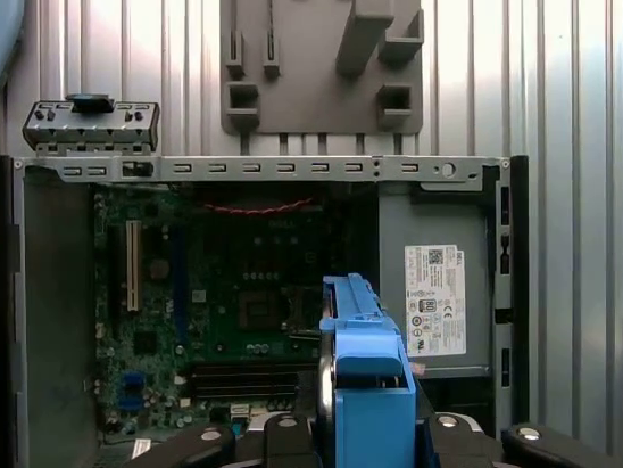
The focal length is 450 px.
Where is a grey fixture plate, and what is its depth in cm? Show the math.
Location: (318, 46)
Opposite edges: (221, 39), (423, 39)
Size in pixels = 423 - 221 = 202 px
Physical size ≈ 20.1 cm
Depth = focal length · physical size / size in pixels = 450 · 20.1 / 202 = 44.8 cm
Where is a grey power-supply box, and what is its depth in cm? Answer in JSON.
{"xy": [437, 296], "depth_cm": 31.5}
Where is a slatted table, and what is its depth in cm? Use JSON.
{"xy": [582, 113], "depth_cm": 48.9}
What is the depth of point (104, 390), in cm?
43.4
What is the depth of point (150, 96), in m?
0.455
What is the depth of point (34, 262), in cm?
30.4
